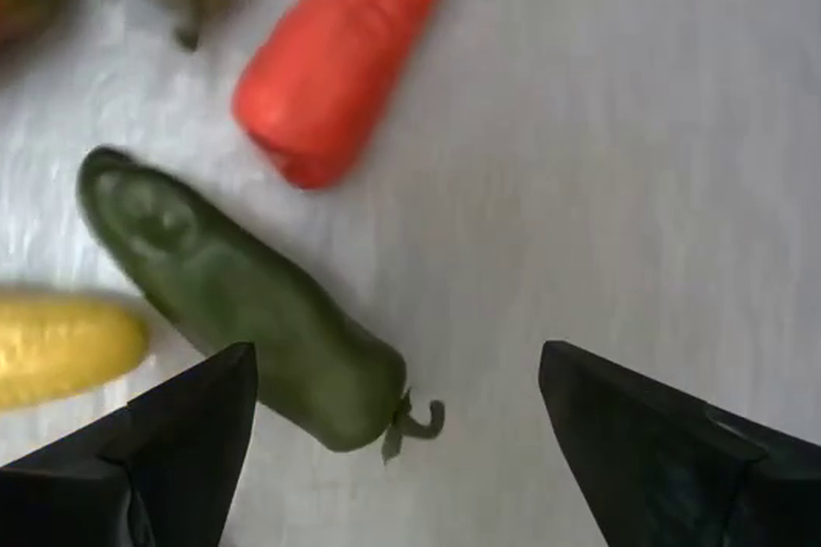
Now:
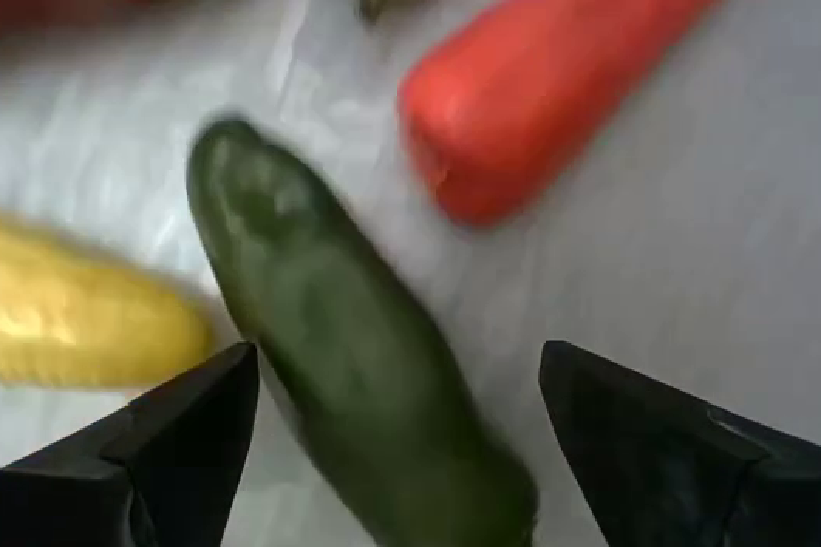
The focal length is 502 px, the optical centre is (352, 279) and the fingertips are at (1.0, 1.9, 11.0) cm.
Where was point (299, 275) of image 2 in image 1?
[199, 270]
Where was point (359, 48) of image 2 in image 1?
[189, 67]
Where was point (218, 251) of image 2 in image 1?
[130, 267]
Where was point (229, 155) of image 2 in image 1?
[111, 188]
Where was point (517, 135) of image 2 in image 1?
[325, 127]
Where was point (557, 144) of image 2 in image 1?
[357, 123]
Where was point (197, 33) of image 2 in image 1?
[41, 77]
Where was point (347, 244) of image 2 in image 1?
[226, 237]
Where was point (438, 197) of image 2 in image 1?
[287, 175]
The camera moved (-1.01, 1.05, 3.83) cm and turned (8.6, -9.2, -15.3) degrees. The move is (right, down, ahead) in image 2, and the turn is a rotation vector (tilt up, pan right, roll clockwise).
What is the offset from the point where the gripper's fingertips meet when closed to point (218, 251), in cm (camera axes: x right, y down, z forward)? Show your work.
Same point in image 1: (130, 267)
Lens distortion: small
With the camera's turn undone = (130, 267) rotated by (-8.6, 9.2, 15.3) degrees = (221, 296)
Shift in y = 296 - 251 = 45 px
Pixels from centre = 296 - 279 = 17 px
Depth = (focal length * move down - pixels from centre * move ahead) / shift = (502 * 1.05 - 17 * 3.83) / 45 = (527.1 - 65.11) / 45 = 461.99 / 45 = 10.3 cm
Right of the camera = (x - centre x) * depth / focal length = (218 - 352) * 10.3 / 502 = -2.7 cm
Down from the camera = (y - centre y) * depth / focal length = (251 - 279) * 10.3 / 502 = -0.6 cm
From the fingertips = (right, down, depth) - fingertips = (-2.7, -0.6, 10.3) - (1.0, 1.9, 11.0) = (-3.7, -2.5, -0.7) cm
If I closed now, would that point be between the fingertips? no
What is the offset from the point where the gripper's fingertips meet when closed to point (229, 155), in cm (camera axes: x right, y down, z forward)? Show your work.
Same point in image 1: (111, 188)
Lens distortion: small
With the camera's turn undone = (111, 188) rotated by (-8.6, 9.2, 15.3) degrees = (227, 221)
Shift in y = 221 - 155 = 66 px
Pixels from centre = 221 - 279 = -58 px
Depth = (focal length * move down - pixels from centre * move ahead) / shift = (502 * 1.05 - (-58) * 3.83) / 66 = (527.1 - (-222.14)) / 66 = 749.24 / 66 = 11.4 cm
Right of the camera = (x - centre x) * depth / focal length = (229 - 352) * 11.4 / 502 = -2.8 cm
Down from the camera = (y - centre y) * depth / focal length = (155 - 279) * 11.4 / 502 = -2.8 cm
From the fingertips = (right, down, depth) - fingertips = (-2.8, -2.8, 11.4) - (1.0, 1.9, 11.0) = (-3.8, -4.7, 0.4) cm
If I closed now, would that point be between the fingertips? no
